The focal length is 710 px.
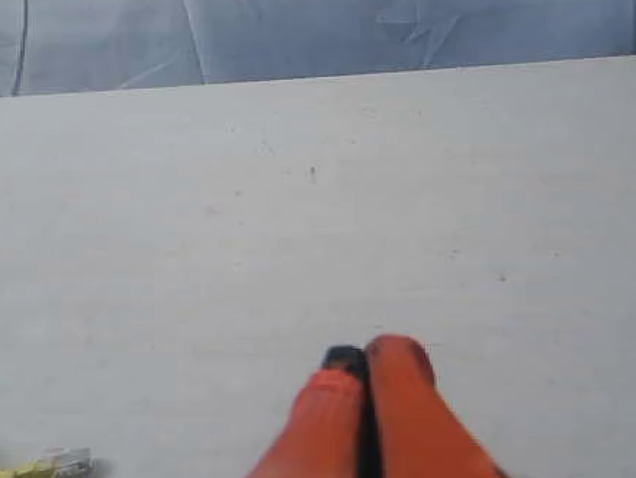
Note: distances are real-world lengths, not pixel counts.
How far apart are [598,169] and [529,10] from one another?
303 millimetres

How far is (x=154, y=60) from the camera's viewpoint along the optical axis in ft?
2.69

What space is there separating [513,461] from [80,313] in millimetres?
260

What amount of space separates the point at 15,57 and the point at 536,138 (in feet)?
2.04

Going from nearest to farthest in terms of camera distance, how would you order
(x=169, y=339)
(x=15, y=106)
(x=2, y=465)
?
1. (x=2, y=465)
2. (x=169, y=339)
3. (x=15, y=106)

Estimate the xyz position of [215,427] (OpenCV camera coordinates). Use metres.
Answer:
(-0.048, 0.089, 0.348)

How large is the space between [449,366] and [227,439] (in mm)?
113

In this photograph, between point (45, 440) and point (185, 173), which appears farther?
point (185, 173)

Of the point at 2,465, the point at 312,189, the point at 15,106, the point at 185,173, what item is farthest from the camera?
the point at 15,106

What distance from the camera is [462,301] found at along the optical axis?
0.40 m

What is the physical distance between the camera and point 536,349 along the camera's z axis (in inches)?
14.16

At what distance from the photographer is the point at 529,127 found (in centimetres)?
54.9

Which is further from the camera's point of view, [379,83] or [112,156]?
[379,83]

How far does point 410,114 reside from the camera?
0.59 meters

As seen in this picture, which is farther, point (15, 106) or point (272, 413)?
point (15, 106)

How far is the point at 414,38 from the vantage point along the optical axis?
757 mm

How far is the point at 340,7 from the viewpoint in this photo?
0.75m

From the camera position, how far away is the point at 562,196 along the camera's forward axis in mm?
465

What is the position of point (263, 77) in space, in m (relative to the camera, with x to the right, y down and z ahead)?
(-0.062, -0.183, 0.810)

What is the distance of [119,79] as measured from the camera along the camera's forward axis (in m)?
0.84

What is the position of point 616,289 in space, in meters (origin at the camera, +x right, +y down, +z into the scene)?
(0.164, 0.028, 0.387)

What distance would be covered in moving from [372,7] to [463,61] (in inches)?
4.53

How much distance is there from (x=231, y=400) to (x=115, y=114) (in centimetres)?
39.0
